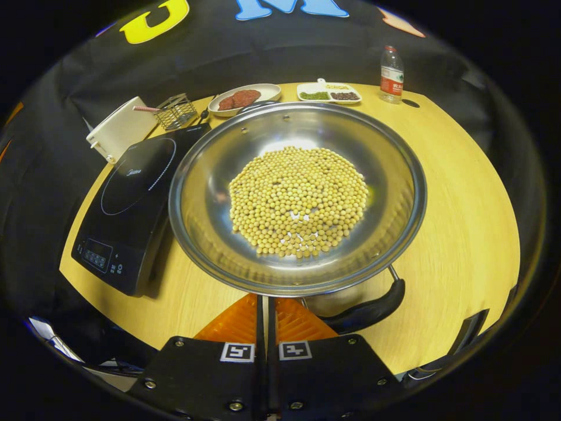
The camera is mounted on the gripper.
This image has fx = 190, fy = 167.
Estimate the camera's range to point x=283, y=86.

480 mm.

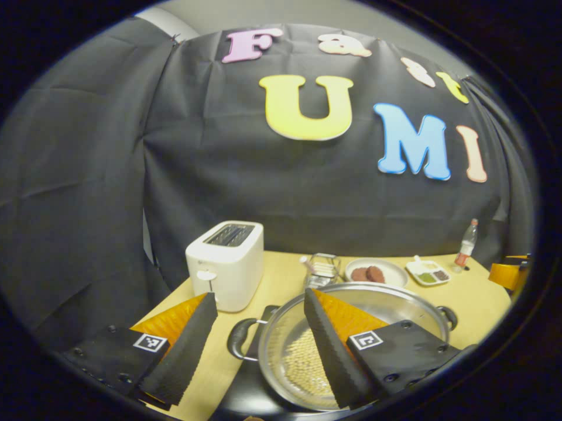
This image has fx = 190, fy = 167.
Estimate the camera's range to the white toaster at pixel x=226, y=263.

315 mm.

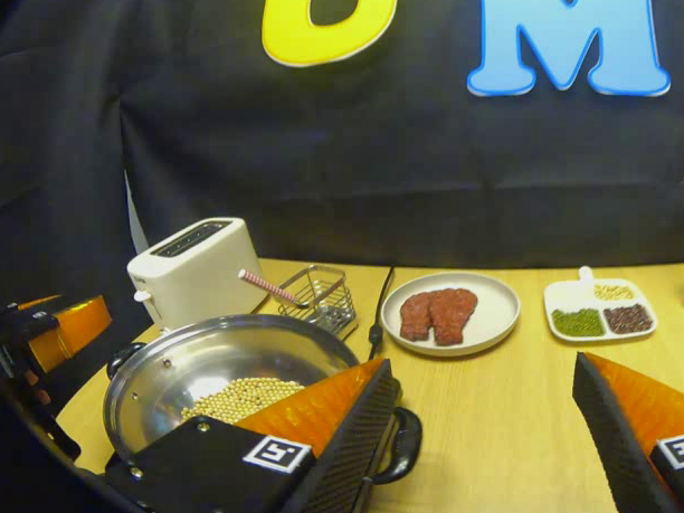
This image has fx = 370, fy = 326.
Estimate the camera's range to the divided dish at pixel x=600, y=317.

395 mm.

